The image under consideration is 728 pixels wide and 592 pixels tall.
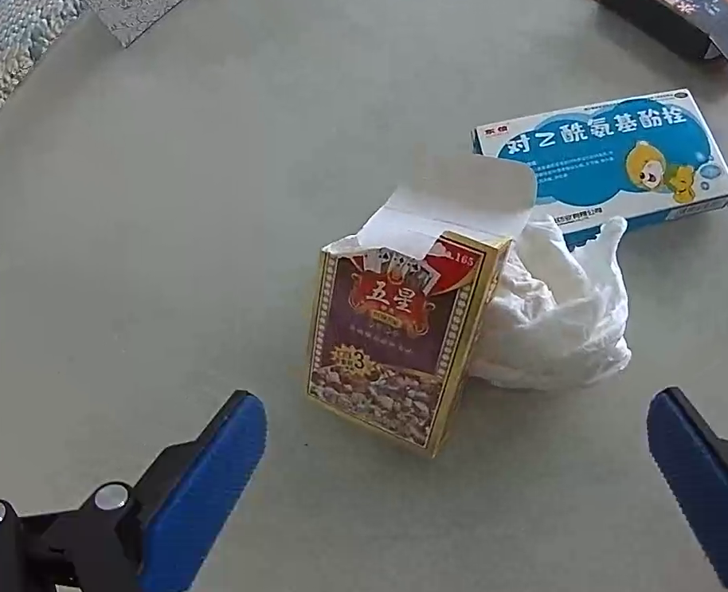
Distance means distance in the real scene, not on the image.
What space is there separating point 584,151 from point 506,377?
0.102m

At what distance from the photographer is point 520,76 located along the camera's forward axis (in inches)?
9.10

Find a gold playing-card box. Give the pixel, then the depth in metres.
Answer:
(393, 339), 0.170 metres

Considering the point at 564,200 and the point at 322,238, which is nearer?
the point at 564,200

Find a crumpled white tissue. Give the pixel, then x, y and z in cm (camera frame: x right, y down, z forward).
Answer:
(553, 315), at (6.5, 0.7, 16.0)

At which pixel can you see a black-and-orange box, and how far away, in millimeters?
[681,10], 187 millimeters

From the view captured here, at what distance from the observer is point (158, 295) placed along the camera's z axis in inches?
10.07

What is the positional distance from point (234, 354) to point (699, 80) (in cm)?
28.7

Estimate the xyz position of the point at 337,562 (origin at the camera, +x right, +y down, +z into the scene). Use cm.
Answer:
(-1.6, 11.8, 19.6)

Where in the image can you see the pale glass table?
[222,214]

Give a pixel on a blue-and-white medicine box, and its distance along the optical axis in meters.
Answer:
(608, 159), 0.185 meters

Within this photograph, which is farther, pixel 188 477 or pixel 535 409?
pixel 535 409

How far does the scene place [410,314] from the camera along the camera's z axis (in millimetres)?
164

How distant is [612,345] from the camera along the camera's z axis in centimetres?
15.7

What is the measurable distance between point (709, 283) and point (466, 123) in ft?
0.467

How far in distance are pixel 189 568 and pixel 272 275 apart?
6.76 inches

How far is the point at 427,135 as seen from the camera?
23.6cm

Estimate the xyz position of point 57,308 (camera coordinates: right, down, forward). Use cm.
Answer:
(-20.5, 1.2, 27.9)

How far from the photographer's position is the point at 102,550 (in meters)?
0.063

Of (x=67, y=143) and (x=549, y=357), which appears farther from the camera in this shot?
(x=67, y=143)

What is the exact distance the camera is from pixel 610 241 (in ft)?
0.535

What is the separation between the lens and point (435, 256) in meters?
0.152
